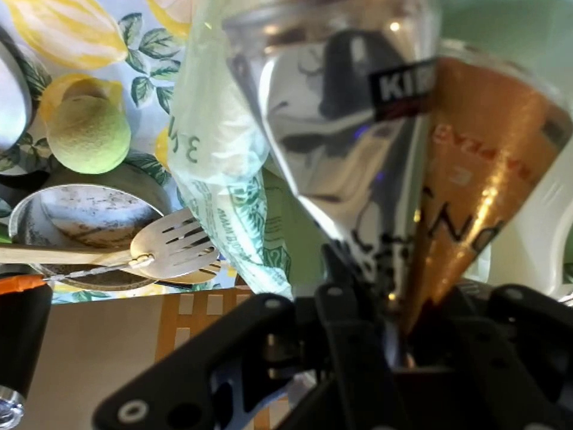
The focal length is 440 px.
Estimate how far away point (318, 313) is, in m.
0.120
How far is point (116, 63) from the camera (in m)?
0.373
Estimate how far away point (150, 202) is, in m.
0.432
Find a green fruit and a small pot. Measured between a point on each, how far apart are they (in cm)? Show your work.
Green fruit: at (89, 129), depth ≈ 35.7 cm
Small pot: at (78, 209), depth ≈ 48.8 cm
Difference across the image ≈ 9.4 cm
Depth difference = 48.8 − 35.7 = 13.1 cm
Straight-line distance = √(difference across the image² + depth difference²) = √(9.4² + 13.1²) = 16.1 cm
